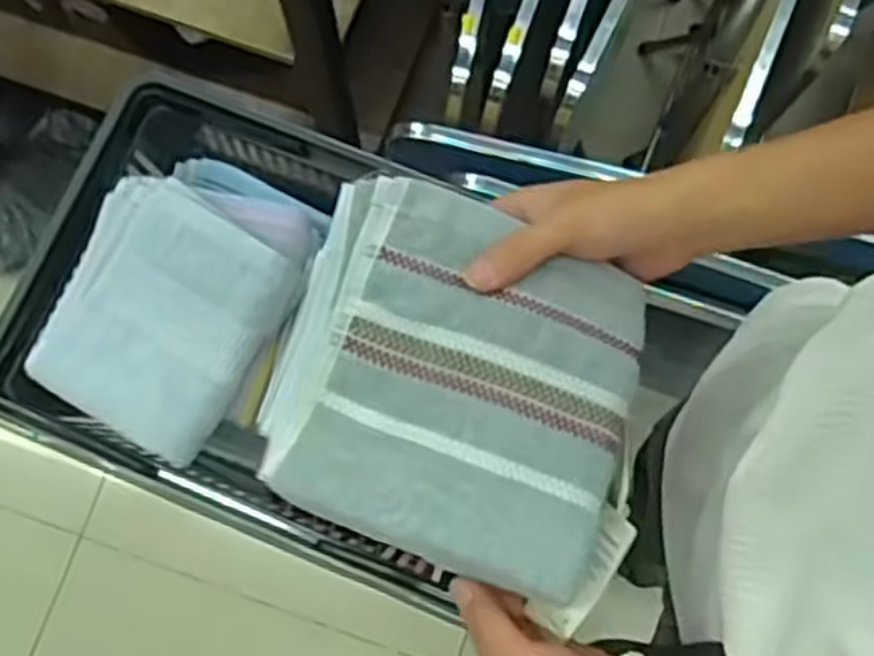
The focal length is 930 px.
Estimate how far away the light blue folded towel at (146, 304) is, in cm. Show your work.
Edge pixels: (211, 202), (81, 412)
Real size ≈ 19.6 cm
Size in pixels = √((211 - 81)² + (412 - 202)²) = 247 px
Depth = focal length × real size / size in pixels = 930 × 19.6 / 247 = 73.8 cm
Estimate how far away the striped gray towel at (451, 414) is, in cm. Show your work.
Edge pixels: (292, 326), (622, 445)
Real size ≈ 18.1 cm
Size in pixels = √((622 - 292)² + (445 - 326)²) = 351 px
Depth = focal length × real size / size in pixels = 930 × 18.1 / 351 = 48.0 cm
